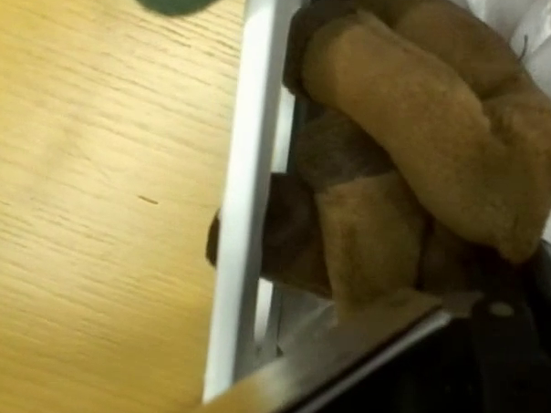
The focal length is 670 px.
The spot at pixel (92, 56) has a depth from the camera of 30.8 cm.
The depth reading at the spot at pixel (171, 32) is 30.4 cm.
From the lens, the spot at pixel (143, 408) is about 31.7 cm away.
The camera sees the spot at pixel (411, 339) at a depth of 10.9 cm.
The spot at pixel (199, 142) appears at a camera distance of 30.6 cm.
